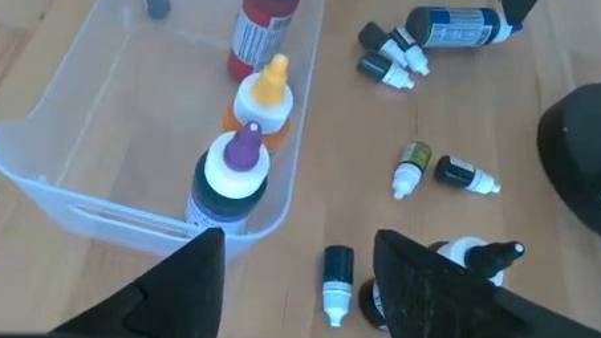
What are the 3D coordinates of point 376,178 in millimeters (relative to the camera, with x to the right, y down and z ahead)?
(55, 7, 327)

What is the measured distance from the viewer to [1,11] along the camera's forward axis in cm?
29.8

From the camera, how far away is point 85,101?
0.935 ft

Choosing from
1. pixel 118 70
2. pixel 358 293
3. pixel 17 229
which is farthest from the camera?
pixel 118 70

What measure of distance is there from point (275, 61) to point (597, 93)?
0.35m

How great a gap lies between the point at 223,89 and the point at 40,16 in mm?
147

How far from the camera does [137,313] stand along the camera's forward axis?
6.3cm

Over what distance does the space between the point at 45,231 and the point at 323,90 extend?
0.23 m

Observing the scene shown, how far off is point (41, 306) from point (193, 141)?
0.14 m

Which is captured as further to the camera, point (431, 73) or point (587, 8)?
point (587, 8)

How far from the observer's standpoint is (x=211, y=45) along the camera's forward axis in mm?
341

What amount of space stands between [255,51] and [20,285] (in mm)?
205

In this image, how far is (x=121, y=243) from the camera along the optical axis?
24.2 centimetres

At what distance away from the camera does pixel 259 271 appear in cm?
26.6

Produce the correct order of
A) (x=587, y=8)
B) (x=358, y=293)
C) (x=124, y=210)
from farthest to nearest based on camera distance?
(x=587, y=8) → (x=358, y=293) → (x=124, y=210)

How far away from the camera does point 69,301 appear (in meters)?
0.22

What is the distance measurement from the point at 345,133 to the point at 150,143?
5.77 inches

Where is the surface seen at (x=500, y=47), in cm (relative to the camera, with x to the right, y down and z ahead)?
(19.5, -11.9, 44.8)

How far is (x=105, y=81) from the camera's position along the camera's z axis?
0.30 meters

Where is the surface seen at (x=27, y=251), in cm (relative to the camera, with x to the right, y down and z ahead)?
(-15.6, 4.7, 22.9)

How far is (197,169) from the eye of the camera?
19.5cm

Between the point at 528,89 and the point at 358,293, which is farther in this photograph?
the point at 528,89

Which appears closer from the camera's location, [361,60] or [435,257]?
[435,257]
